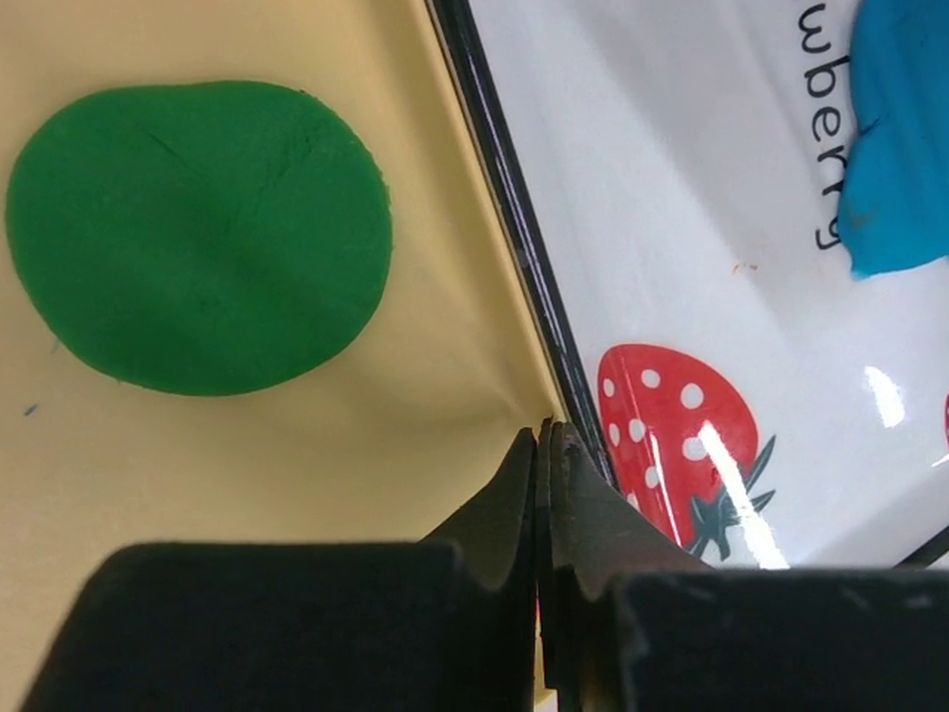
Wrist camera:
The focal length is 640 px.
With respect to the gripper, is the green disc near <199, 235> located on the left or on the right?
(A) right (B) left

B

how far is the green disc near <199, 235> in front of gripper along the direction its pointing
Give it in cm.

1.1cm

